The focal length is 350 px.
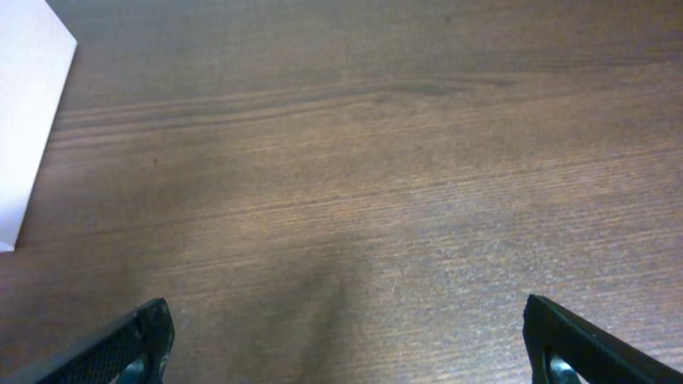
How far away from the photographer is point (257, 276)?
188 mm

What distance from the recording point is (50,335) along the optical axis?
0.573 feet

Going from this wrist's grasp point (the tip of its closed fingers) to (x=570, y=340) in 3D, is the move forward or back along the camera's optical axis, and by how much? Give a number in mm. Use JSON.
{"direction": "back", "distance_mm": 22}

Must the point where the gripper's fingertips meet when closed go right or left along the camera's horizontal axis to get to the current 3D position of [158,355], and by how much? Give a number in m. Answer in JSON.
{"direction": "left", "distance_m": 0.047}

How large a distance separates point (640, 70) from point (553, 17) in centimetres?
8.2

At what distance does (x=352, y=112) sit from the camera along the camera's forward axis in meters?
0.246

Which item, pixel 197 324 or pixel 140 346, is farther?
pixel 197 324

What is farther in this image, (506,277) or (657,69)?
(657,69)

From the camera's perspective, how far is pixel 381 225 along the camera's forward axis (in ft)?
0.662

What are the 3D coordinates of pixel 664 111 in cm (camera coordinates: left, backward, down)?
(-22.8, -24.1, -5.6)

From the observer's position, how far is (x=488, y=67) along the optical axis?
26.7cm

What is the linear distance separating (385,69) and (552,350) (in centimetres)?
22.9

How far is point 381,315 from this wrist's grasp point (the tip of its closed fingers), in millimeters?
89

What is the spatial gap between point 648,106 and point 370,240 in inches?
8.87

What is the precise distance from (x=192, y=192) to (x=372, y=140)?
0.395 feet

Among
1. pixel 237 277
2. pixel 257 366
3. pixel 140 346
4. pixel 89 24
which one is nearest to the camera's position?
pixel 140 346

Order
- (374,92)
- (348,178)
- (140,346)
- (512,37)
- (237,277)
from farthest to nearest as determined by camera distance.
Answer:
(512,37)
(374,92)
(348,178)
(237,277)
(140,346)

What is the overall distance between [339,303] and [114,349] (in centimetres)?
11.9

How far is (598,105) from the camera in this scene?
24.5 cm

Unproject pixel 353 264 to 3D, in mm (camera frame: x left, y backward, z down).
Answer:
(-8, -191, 40)

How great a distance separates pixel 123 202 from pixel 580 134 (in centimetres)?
30.0

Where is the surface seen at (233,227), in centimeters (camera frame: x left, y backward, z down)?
(6.2, -20.3, 2.2)

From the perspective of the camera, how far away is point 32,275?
19.0cm

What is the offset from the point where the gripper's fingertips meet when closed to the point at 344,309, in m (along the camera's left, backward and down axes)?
(-0.003, -0.083, 0.026)

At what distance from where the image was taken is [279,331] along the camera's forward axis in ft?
0.570

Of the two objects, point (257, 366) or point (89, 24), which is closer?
point (257, 366)

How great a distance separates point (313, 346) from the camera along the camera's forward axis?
0.170 metres
